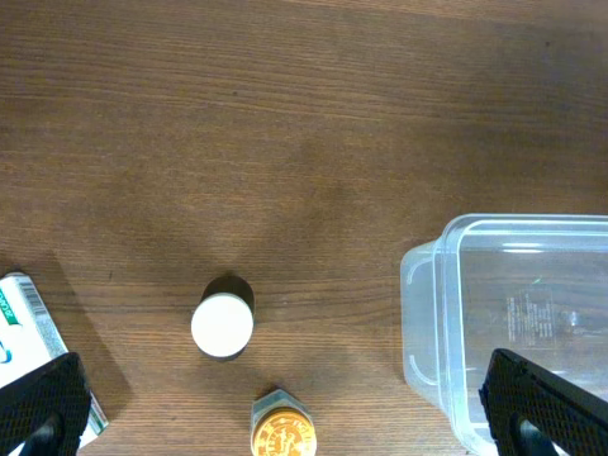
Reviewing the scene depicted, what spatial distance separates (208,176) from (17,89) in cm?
16.5

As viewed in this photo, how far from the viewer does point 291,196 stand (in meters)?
0.33

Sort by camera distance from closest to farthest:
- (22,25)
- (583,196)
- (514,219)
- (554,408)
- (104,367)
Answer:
1. (554,408)
2. (514,219)
3. (104,367)
4. (22,25)
5. (583,196)

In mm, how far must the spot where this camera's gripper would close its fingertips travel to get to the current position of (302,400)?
231

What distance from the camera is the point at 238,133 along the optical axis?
0.33m

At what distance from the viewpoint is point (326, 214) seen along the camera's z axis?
1.089 ft

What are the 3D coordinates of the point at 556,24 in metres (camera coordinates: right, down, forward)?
(0.240, -0.194, 0.396)

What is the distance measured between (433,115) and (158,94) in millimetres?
233

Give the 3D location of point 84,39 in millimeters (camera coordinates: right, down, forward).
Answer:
(-179, -154, 327)

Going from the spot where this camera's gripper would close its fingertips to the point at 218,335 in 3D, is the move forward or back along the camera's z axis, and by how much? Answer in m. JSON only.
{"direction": "forward", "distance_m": 0.103}

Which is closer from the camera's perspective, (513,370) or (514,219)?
(513,370)

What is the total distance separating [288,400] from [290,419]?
32 mm

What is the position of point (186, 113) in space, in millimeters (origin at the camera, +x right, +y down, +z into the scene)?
(-95, -93, 329)

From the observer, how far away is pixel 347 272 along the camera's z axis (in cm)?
32.7

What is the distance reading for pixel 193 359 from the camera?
29.9cm

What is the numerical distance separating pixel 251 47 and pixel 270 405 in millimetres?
283

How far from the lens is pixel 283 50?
1.152 ft

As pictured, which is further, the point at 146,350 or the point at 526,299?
the point at 526,299

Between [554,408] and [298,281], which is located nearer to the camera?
[554,408]

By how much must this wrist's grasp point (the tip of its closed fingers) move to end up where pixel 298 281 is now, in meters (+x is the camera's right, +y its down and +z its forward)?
(0.000, 0.008, 0.225)

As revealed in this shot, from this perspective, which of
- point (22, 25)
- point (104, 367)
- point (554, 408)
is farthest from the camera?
point (22, 25)

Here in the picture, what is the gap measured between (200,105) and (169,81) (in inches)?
1.29

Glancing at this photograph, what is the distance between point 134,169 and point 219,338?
17.9 centimetres

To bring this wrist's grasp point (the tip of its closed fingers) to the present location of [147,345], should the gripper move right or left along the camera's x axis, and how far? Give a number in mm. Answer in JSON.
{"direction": "left", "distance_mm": 110}

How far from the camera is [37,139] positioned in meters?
0.31

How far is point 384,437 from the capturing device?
310 mm

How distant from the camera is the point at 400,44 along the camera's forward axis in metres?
0.37
